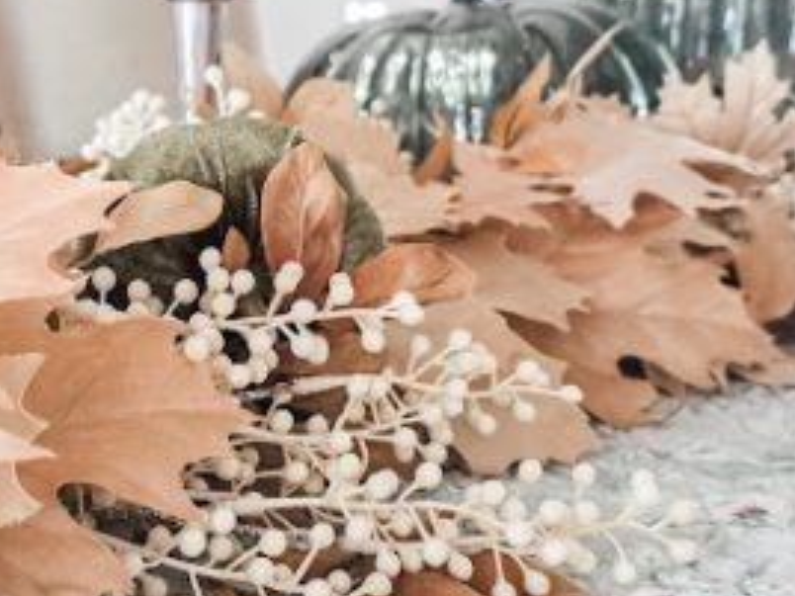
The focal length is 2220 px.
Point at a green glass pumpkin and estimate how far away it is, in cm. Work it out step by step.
Pixel: (482, 57)
Opposite edges: (295, 75), (660, 48)
Span in pixels = √((660 - 295)² + (75 - 48)²) = 366 px
Physical span ≈ 18.2 cm
Distance from the camera = focal length × physical span / span in pixels = 2220 × 18.2 / 366 = 110.4 cm
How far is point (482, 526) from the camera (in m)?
0.636
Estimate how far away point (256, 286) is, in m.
0.711
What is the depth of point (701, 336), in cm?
85.7
